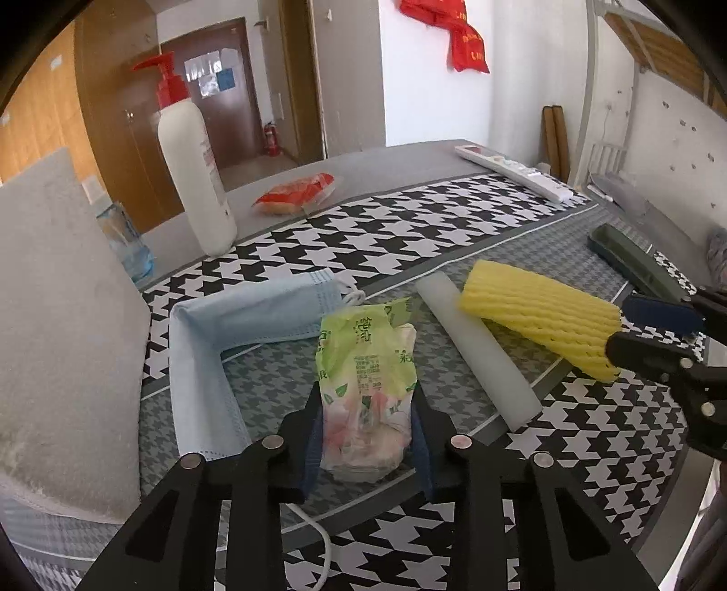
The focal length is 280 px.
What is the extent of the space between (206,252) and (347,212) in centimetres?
13.8

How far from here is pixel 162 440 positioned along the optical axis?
0.12 metres

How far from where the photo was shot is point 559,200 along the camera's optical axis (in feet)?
0.84

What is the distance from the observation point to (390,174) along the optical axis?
1.049 feet

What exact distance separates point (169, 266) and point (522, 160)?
2170 millimetres

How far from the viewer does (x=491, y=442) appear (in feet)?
0.38

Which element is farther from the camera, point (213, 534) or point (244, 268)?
point (244, 268)

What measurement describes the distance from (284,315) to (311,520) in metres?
0.10

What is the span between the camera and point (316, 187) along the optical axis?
255 millimetres

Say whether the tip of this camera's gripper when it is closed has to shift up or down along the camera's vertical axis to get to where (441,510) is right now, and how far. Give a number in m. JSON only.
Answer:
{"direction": "down", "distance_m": 0.049}

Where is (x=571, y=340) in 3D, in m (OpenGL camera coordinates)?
(0.111, -0.013, -0.121)

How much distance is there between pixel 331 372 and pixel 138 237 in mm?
263

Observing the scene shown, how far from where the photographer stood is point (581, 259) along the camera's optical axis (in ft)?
0.65

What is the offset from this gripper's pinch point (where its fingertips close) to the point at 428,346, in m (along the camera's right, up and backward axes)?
(0.035, 0.018, -0.023)

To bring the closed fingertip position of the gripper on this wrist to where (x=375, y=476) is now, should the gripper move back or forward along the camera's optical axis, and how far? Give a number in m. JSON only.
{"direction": "back", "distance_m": 0.030}

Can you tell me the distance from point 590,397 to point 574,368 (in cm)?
2.1

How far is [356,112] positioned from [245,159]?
244.5 centimetres

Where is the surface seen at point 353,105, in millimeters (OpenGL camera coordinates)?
(-64, 1125, -1180)

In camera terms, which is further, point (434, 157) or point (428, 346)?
point (434, 157)

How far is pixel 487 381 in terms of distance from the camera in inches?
5.03

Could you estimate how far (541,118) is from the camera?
133.4cm

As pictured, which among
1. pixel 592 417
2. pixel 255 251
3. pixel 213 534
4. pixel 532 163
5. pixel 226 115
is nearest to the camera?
pixel 213 534

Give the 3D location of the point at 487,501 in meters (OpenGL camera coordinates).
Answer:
(0.030, -0.045, -0.053)

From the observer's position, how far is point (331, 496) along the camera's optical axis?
0.10 m

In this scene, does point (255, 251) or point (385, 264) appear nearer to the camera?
point (385, 264)

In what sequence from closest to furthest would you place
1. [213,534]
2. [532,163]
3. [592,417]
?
[213,534], [592,417], [532,163]

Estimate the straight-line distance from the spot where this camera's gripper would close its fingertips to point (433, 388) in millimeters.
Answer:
35
